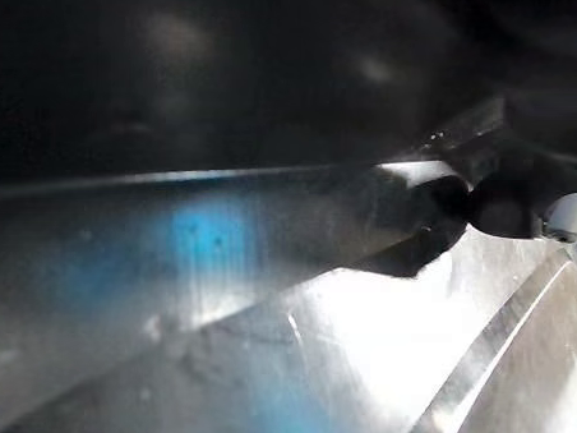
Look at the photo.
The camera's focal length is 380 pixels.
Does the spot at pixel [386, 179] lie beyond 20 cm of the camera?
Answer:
No.
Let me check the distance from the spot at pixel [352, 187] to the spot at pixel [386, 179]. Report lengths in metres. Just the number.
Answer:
0.01
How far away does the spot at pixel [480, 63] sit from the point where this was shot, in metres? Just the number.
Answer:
0.06
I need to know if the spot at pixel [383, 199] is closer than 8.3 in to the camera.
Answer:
Yes.
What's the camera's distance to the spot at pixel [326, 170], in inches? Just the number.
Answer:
3
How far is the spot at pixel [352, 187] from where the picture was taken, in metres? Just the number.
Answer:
0.08
